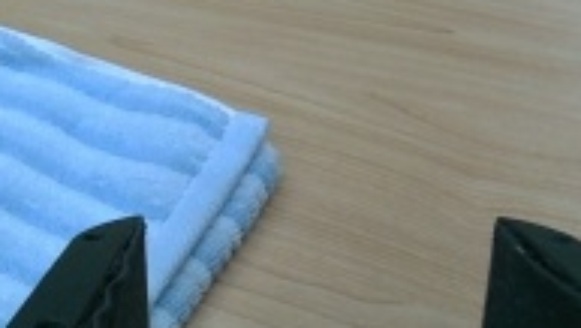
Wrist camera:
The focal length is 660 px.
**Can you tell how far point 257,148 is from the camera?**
Around 21.8cm.

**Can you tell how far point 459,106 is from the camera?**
Around 26.6cm.

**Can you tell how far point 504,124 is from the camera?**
Around 25.9cm.

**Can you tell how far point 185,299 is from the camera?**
Around 18.6cm.

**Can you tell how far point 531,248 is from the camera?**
Around 9.1cm.

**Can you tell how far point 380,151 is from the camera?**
Around 24.5cm.

